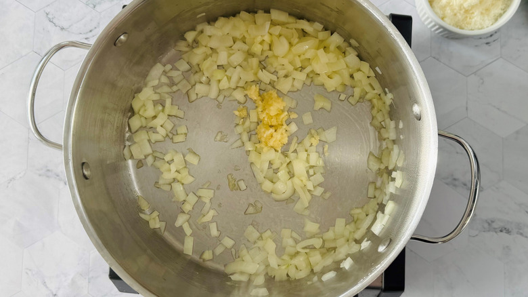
* **viewer distance to the minced garlic located at (270, 118):** 49.8cm
* **the pot handle located at (472, 192) depth from viewpoint:** 43.2cm
* **point (158, 144) distance to camera:** 51.3cm
